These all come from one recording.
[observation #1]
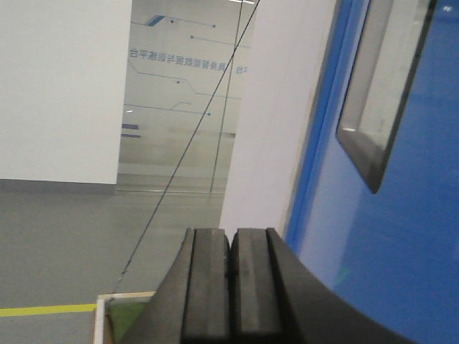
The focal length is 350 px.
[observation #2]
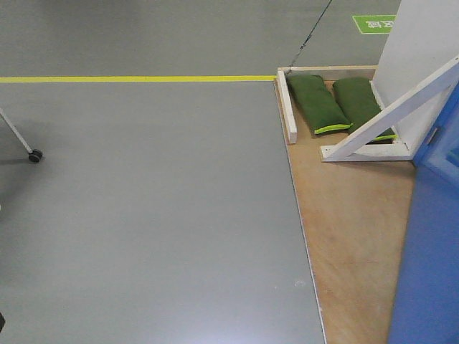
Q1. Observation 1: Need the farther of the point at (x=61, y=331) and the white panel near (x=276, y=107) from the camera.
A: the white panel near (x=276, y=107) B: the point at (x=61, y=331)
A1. B

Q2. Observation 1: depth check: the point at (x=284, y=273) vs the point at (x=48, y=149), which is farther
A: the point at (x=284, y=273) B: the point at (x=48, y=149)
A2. B

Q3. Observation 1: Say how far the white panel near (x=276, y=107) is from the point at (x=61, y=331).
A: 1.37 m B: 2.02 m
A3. A

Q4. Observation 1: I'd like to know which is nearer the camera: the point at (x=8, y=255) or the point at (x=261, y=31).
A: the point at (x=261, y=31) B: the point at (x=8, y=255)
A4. A

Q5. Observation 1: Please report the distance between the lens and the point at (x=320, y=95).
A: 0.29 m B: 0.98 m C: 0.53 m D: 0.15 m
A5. B

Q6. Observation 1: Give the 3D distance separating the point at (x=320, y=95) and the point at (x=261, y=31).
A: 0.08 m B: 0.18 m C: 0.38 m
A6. C

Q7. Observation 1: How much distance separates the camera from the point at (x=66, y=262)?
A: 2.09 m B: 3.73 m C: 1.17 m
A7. A

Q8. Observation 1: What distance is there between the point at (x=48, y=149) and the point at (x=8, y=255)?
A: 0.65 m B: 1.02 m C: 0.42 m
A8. B

